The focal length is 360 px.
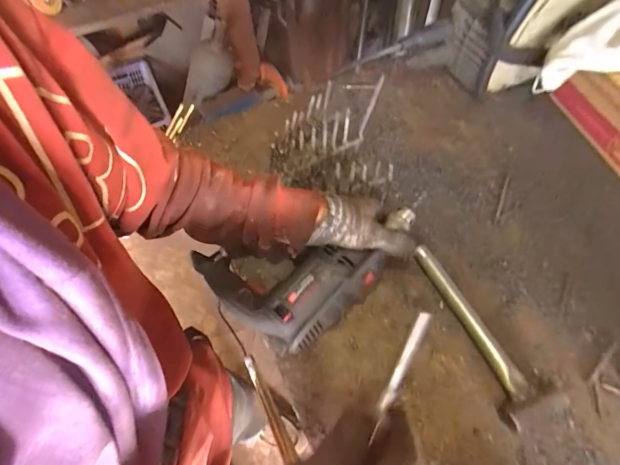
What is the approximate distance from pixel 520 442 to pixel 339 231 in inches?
12.21

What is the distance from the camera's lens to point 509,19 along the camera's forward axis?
0.533 m

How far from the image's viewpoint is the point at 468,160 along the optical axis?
1.990ft

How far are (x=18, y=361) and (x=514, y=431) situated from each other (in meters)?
0.478

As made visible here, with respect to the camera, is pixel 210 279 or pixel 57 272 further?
pixel 210 279

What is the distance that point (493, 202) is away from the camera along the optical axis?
0.577 m

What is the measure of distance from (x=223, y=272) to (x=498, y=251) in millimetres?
397

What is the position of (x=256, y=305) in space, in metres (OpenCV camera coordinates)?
(-0.068, 0.092, 0.452)

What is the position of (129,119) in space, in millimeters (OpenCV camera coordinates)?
(-156, -97, 302)

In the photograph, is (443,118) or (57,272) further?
(443,118)

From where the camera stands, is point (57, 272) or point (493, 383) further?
point (493, 383)

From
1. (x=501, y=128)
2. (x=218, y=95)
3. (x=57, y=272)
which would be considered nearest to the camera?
(x=57, y=272)

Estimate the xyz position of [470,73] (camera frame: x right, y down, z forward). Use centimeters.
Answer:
(28.4, -28.2, 65.0)

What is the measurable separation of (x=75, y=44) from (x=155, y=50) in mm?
1471

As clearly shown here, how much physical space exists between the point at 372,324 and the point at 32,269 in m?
0.413

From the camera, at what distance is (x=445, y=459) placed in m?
0.416

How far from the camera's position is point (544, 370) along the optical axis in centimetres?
46.1

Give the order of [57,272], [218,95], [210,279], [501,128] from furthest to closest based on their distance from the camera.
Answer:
[218,95] → [501,128] → [210,279] → [57,272]

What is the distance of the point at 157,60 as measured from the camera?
4.983ft

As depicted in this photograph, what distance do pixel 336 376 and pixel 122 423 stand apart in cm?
27.9

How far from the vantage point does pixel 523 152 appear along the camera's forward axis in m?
0.604

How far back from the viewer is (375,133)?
63.1 centimetres

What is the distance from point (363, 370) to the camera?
0.456 meters
